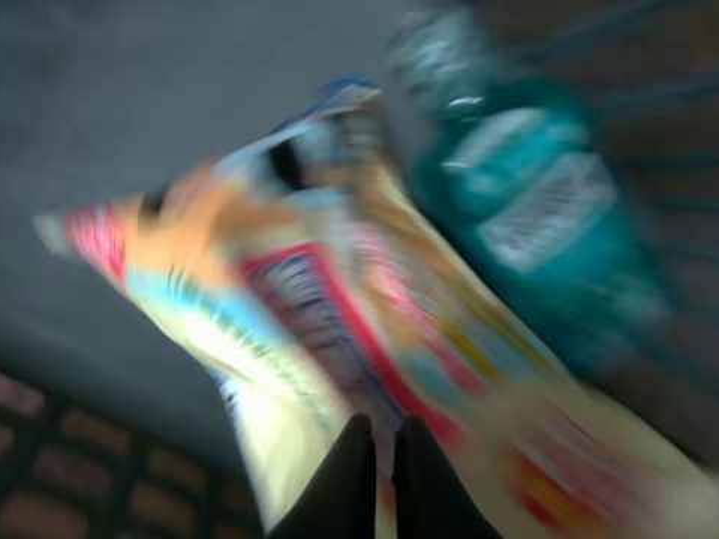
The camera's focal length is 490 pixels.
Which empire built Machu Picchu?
The Inca Empire built Machu Picchu.
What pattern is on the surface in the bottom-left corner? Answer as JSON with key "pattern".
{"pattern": "grid"}
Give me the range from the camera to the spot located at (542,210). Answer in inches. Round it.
8
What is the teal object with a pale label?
a bottle
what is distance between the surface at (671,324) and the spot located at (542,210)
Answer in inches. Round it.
4
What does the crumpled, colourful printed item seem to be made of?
thin, flexible plastic
